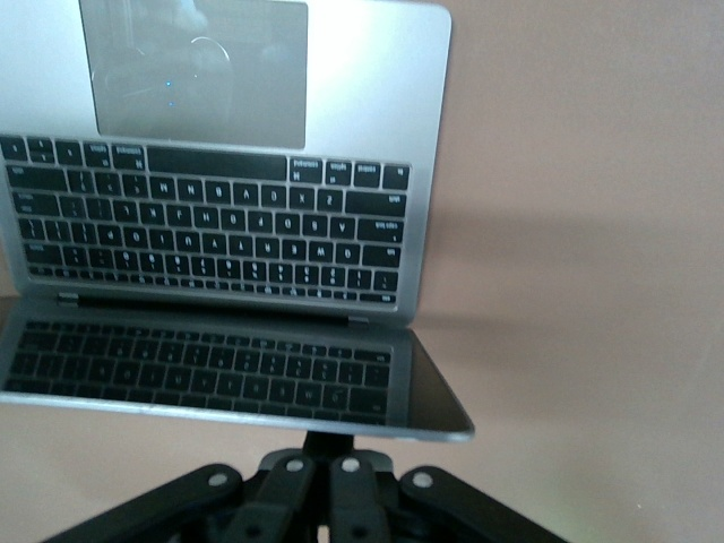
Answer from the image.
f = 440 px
Q: From the camera, how far is the spot at pixel (653, 71), in mm?
A: 271 millimeters
Q: Work out how far the spot at pixel (637, 184) is from the camera's viewpoint. Use mm.
A: 295 millimeters
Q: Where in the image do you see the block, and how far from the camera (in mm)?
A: not in frame
Q: Compute the depth of the lid at (226, 368) in camera coordinates. Use mm.
A: 236 millimeters
